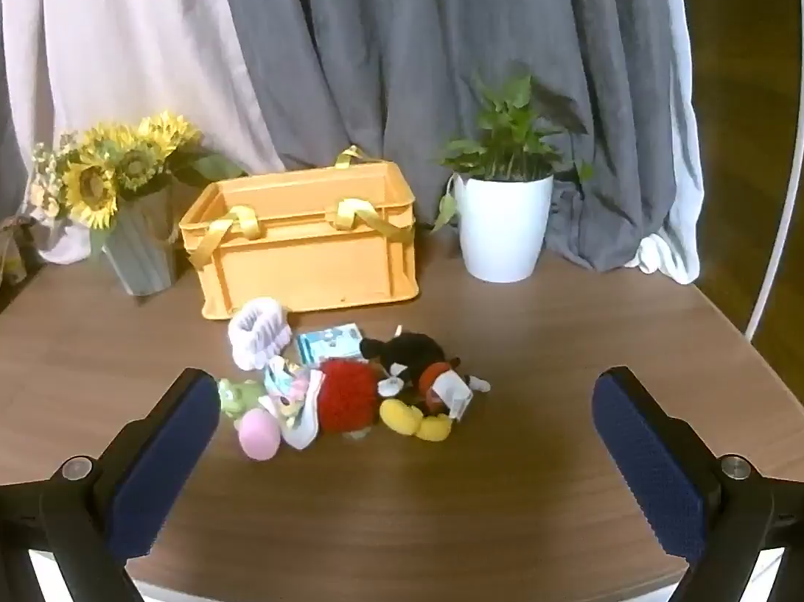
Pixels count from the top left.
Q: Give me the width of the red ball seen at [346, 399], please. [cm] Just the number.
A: 5.3
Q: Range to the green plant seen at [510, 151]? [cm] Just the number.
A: 55.2
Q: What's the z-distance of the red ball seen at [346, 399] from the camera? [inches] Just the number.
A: 14.6
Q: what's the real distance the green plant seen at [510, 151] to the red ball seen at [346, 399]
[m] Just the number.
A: 0.356
